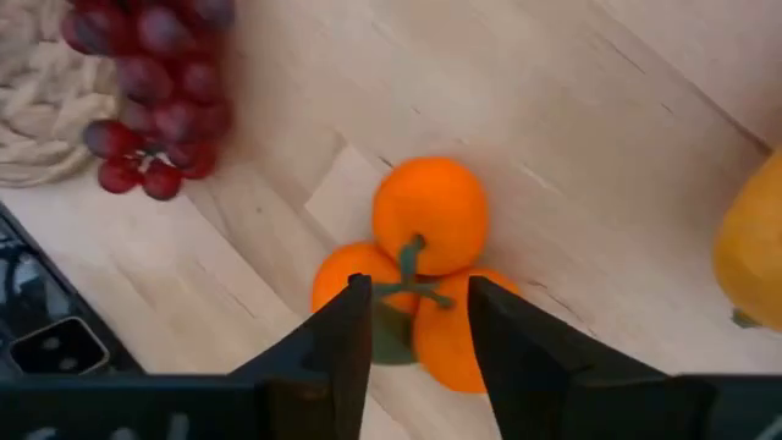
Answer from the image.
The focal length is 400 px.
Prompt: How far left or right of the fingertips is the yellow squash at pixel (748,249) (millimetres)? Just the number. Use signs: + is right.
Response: 74

